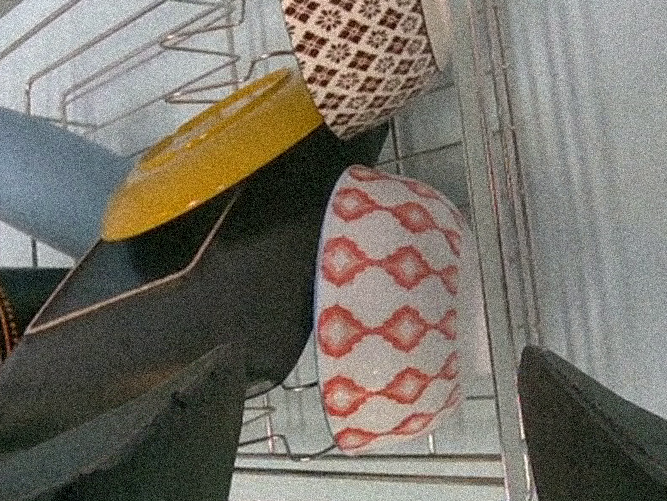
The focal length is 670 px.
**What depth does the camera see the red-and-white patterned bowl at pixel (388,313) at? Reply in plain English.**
It's about 22.1 centimetres away.

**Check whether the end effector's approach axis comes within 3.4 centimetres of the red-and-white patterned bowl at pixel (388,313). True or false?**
False.

